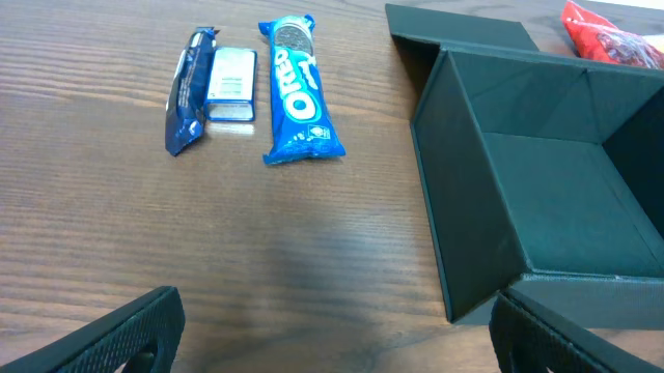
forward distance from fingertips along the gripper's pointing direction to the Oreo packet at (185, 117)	17 centimetres.
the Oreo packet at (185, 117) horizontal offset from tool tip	Left 11 centimetres.
